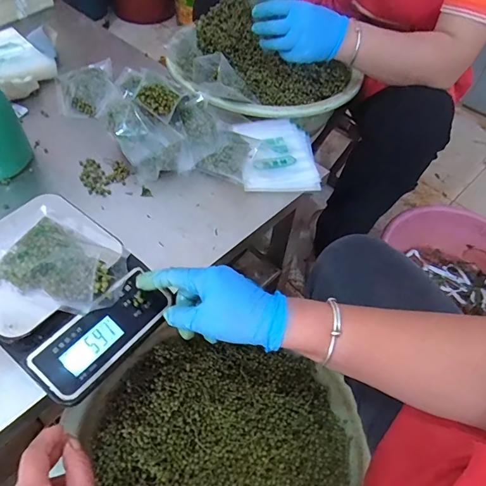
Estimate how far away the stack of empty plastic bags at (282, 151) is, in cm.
60.6
